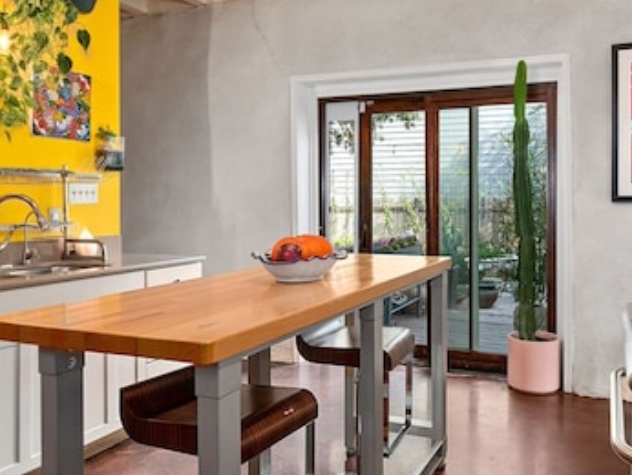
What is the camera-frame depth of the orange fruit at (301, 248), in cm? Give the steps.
Opposite edges: (269, 254), (333, 247)
Physical size across the view ≈ 19.1 cm
Apparent size = √((333 - 269)² + (254 - 247)²) = 64 px
Focal length ≈ 630 px
Depth = focal length × physical size / apparent size = 630 × 19.1 / 64 = 188.0 cm
